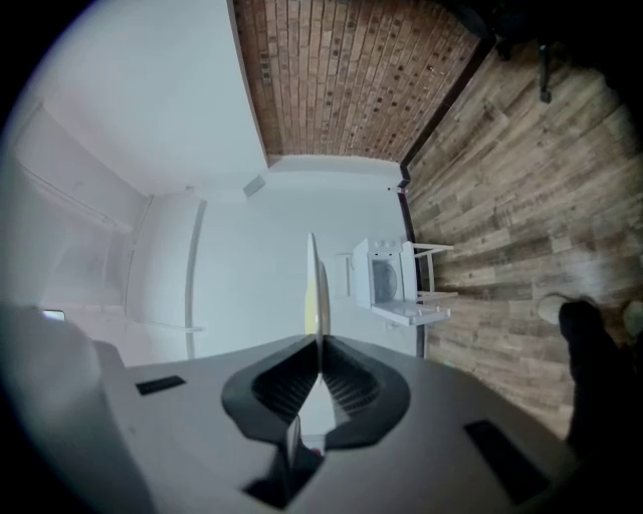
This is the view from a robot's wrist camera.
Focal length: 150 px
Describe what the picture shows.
A sideways fisheye view from a gripper shows a room with pale walls, a brick section, a wood-look floor, a white chair with a boxy white appliance, and part of a person's legs.
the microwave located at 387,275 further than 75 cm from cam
Yes
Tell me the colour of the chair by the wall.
The chair is white.
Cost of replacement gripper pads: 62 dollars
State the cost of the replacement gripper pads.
62 dollars
